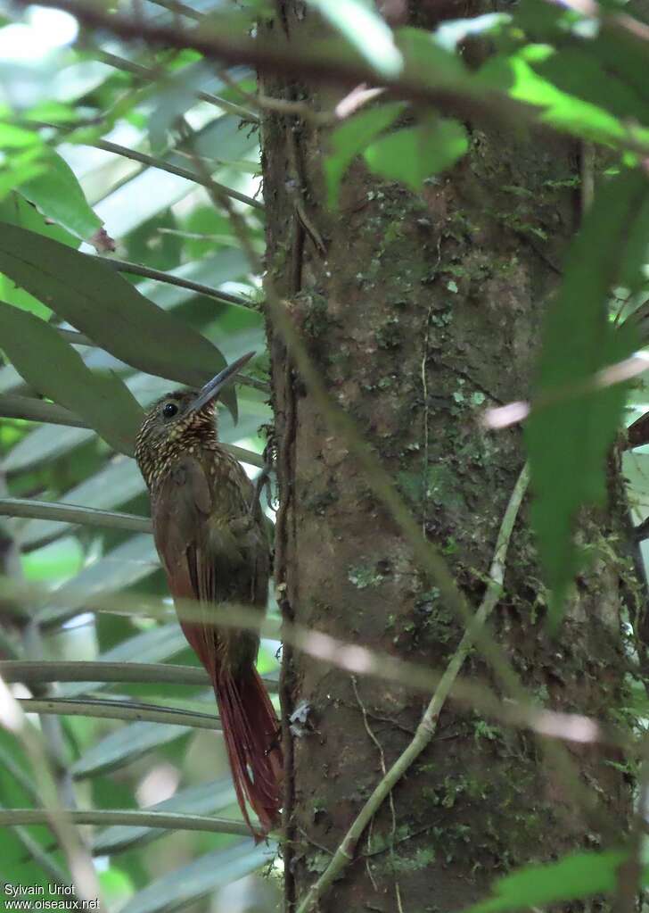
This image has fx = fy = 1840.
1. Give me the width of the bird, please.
2.1 inches.
